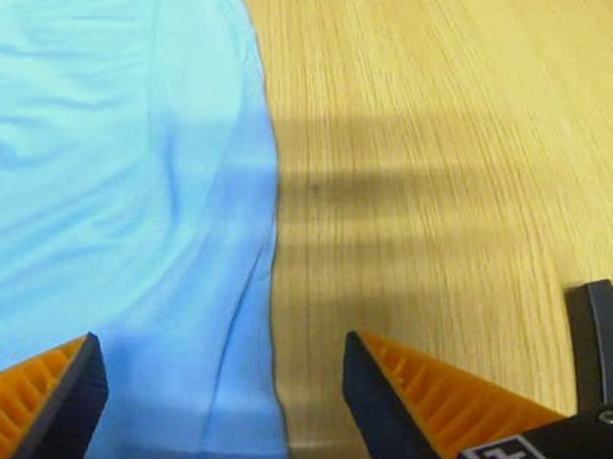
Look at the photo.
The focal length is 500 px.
Give me the range from the camera to the surface at (186, 291).
Options: 18.6cm | 8.6cm | 12.6cm
18.6cm
The surface at (571, 174) or the surface at (175, 304), farther from camera?
Options: the surface at (175, 304) | the surface at (571, 174)
the surface at (571, 174)
what is distance between the surface at (28, 231) and the surface at (482, 288)
Options: 19.8cm | 39.0cm
19.8cm
What distance is the surface at (28, 231) from the camera at?
Options: 87.4cm | 41.0cm | 19.3cm
19.3cm
camera to the surface at (84, 251) distance pls
Options: 38.8cm | 19.1cm | 27.2cm
19.1cm
Quick check: how far is the surface at (571, 174) from the surface at (601, 298)?
Options: 36.0cm | 7.8cm | 16.8cm | 3.7cm
7.8cm
